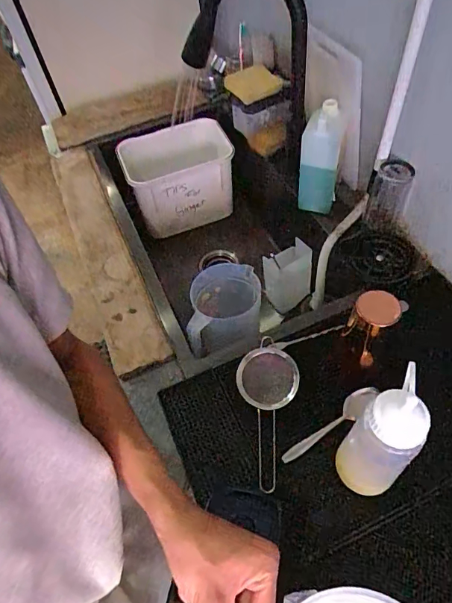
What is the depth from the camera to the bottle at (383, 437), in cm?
50.6
